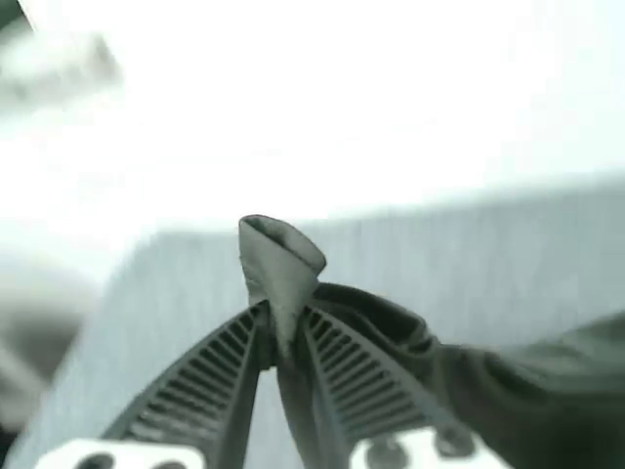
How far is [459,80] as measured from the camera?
44.4cm

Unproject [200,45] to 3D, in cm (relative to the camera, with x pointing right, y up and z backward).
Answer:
(-11.3, 19.5, -45.4)

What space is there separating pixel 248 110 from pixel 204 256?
0.753ft

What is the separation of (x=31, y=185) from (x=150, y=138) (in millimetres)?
229

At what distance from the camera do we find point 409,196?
554mm

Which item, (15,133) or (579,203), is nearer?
(579,203)

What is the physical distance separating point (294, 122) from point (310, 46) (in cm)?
8.8

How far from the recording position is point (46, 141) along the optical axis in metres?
0.574

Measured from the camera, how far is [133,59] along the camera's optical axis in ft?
1.556

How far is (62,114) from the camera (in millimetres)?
535

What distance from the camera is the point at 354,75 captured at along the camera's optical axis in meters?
0.457

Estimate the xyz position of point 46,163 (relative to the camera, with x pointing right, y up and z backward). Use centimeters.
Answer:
(-36.1, 9.8, -60.5)

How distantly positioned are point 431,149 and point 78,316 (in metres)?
0.751

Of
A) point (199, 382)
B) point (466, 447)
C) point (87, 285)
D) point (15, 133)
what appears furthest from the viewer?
point (87, 285)

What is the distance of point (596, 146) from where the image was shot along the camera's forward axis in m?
0.469

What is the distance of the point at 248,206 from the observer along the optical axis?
0.607 meters

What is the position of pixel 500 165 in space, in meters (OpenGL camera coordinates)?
(0.216, 0.080, -0.504)

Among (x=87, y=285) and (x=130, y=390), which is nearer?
(x=130, y=390)

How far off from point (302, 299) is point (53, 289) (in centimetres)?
85.2

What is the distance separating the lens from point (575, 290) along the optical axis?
41.8 centimetres

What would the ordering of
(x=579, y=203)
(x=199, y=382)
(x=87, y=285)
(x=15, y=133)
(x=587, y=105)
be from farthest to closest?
(x=87, y=285), (x=15, y=133), (x=579, y=203), (x=587, y=105), (x=199, y=382)

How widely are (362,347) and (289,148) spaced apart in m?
0.446

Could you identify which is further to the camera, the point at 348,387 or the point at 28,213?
the point at 28,213
